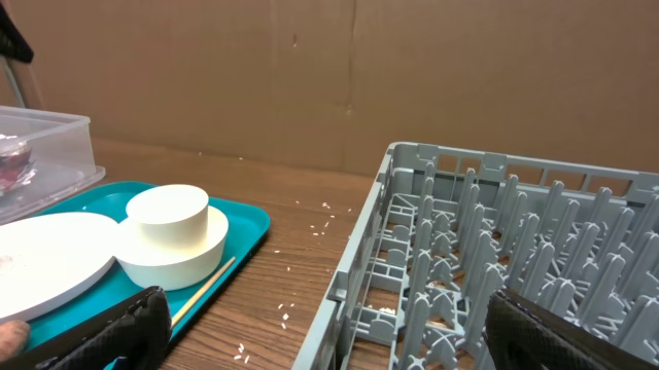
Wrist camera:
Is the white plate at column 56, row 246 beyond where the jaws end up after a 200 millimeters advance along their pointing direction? Yes
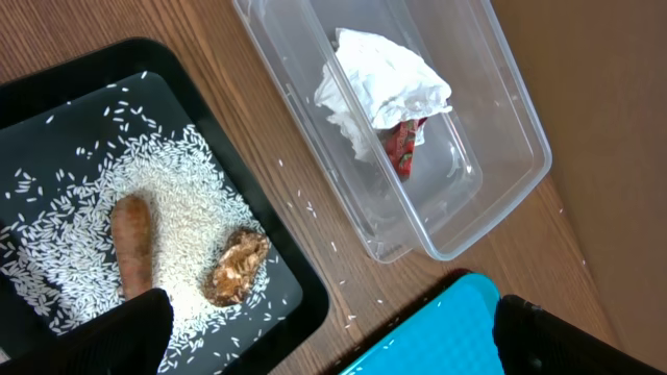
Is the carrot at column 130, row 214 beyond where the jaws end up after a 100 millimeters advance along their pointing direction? Yes
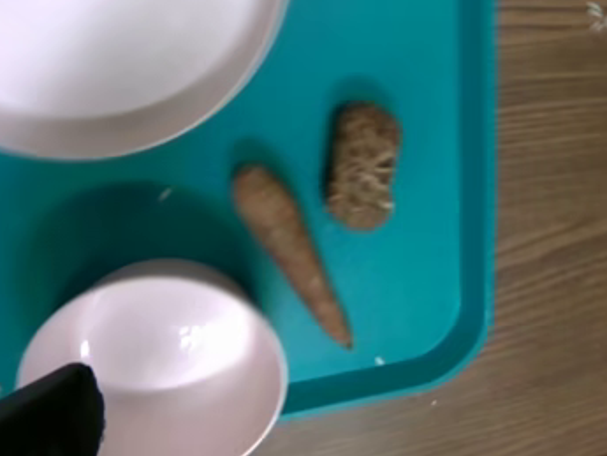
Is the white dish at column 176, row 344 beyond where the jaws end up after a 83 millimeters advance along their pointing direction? Yes
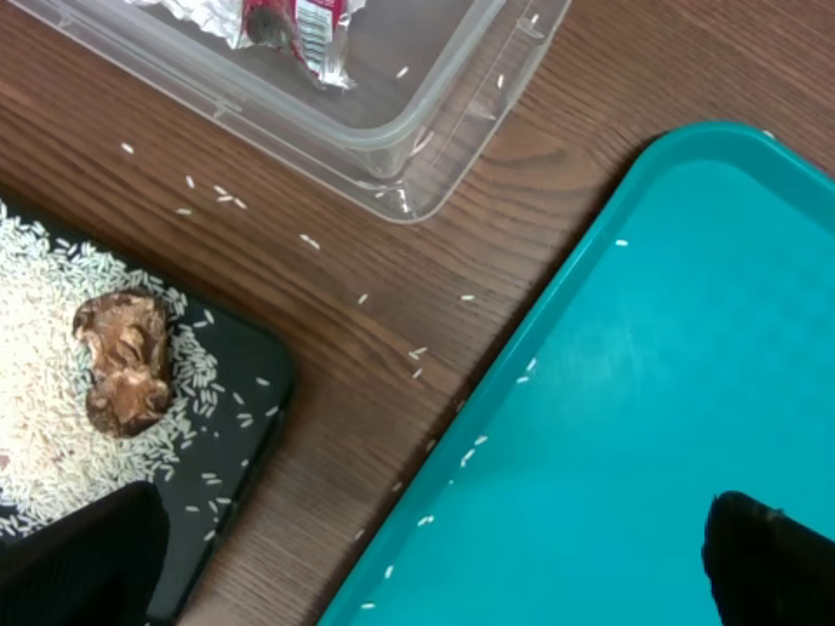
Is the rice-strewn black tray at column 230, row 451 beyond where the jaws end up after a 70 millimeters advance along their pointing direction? Yes
